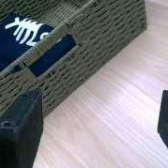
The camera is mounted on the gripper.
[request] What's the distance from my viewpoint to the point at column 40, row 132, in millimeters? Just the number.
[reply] 92
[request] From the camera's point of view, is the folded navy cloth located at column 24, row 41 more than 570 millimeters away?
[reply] no
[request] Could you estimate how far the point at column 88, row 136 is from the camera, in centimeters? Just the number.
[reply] 30.6
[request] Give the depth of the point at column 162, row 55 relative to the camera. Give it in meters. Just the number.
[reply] 0.352
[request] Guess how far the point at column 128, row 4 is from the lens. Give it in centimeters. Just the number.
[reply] 34.1
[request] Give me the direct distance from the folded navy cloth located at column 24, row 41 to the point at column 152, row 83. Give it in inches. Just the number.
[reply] 10.3
